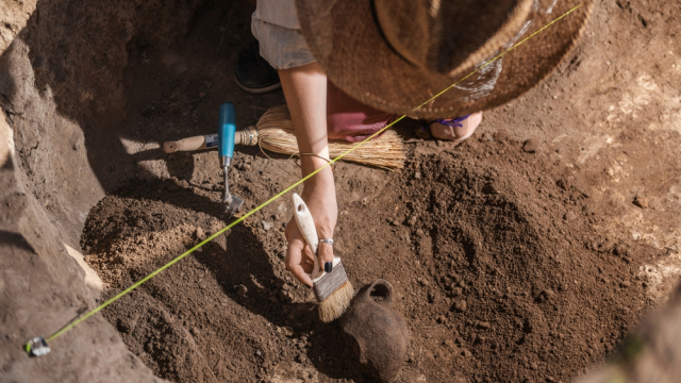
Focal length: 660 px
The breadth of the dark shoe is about 9.2 cm.
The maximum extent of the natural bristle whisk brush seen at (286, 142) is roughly 43.6 cm.
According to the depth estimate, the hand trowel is 111.7 cm from the camera.
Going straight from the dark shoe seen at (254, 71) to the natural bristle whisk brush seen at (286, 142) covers 16.1 cm.
